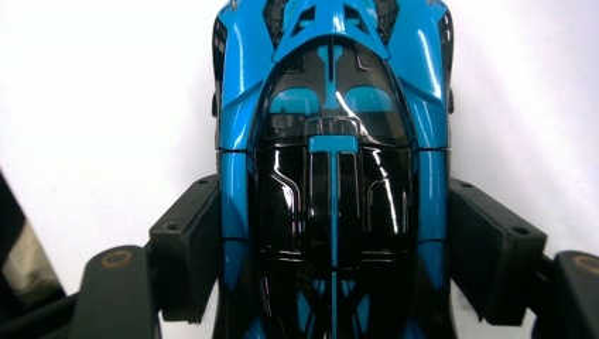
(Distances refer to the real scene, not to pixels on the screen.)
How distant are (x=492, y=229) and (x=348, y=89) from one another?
0.153ft

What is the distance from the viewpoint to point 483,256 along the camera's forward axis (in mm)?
69

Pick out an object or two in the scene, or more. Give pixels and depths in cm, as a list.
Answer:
- car (332,106): 7.9 cm

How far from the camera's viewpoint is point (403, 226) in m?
0.077

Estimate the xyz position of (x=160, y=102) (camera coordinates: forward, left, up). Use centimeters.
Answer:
(12.1, 5.5, 2.6)

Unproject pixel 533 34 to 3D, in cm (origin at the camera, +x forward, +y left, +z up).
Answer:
(11.8, -9.1, 5.2)

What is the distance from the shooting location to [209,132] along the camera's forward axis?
120mm

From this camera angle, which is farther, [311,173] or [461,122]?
[461,122]

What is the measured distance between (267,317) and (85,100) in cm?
10.9

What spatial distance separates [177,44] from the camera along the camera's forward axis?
0.121 metres

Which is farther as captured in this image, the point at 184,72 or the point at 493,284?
the point at 184,72

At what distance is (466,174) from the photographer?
118 millimetres

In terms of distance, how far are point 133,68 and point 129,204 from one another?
54 millimetres

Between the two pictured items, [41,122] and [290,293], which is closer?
[290,293]

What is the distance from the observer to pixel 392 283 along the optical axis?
0.249ft

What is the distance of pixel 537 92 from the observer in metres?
0.118

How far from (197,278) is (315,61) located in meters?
0.061

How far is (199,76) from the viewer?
0.121 m
